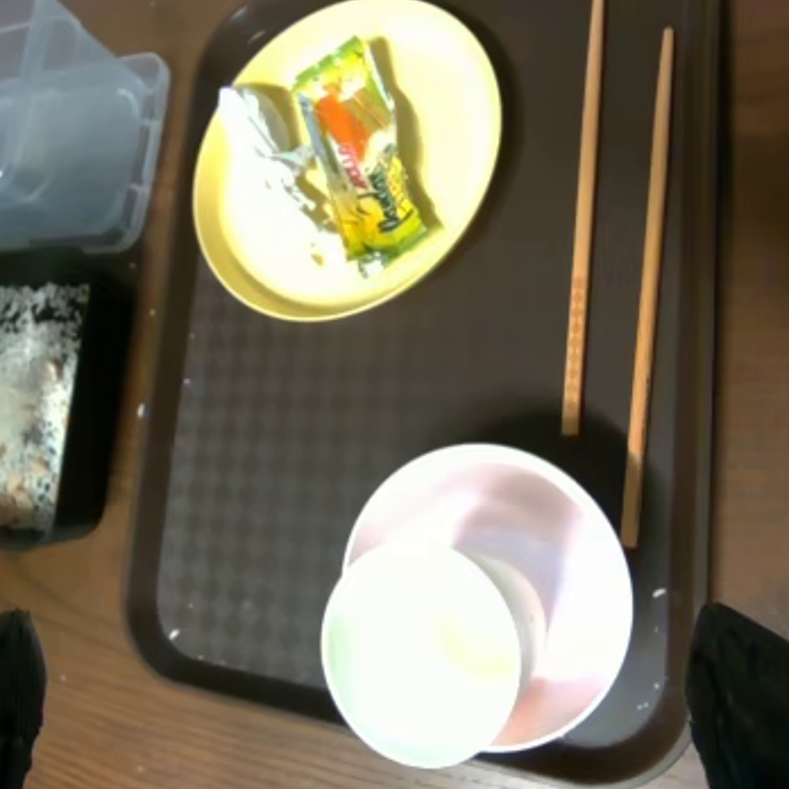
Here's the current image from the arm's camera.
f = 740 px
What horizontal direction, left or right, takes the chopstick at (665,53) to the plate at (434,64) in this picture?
left

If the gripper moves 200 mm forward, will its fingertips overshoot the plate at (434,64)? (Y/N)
N

